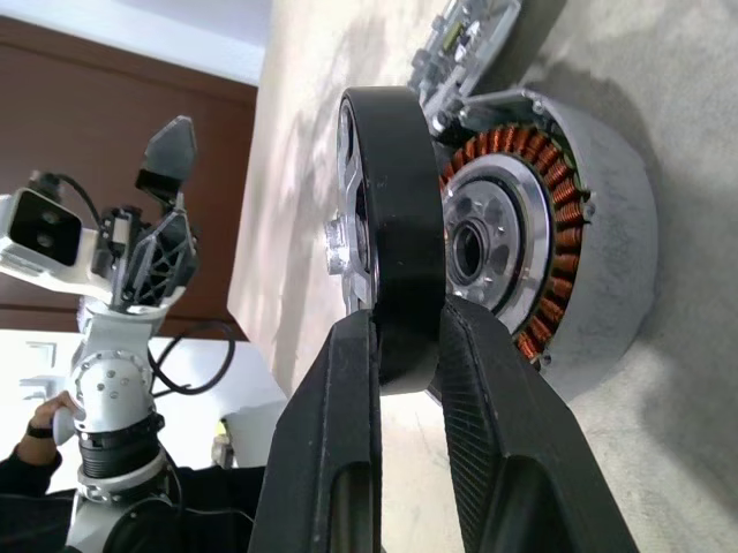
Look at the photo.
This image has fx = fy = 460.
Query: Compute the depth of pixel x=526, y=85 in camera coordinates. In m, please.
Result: 0.162 m
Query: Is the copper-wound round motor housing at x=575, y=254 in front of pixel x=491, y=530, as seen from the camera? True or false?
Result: false
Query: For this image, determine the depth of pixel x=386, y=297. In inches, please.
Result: 3.5 in
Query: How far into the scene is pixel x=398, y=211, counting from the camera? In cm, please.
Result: 8.9 cm
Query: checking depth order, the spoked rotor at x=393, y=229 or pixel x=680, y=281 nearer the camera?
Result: the spoked rotor at x=393, y=229
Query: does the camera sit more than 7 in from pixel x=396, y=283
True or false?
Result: false
